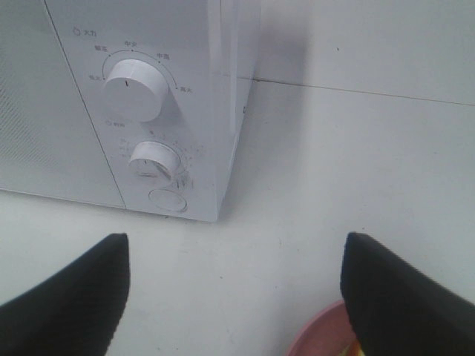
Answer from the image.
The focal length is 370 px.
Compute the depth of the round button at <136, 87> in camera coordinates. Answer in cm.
22.3
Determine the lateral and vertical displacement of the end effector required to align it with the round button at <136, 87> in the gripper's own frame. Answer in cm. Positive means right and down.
-5.8, -3.6
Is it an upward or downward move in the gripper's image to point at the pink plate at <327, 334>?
down
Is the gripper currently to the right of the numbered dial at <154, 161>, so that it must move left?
yes
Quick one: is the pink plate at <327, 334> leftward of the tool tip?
no
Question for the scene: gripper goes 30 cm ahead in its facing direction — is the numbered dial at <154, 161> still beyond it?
no
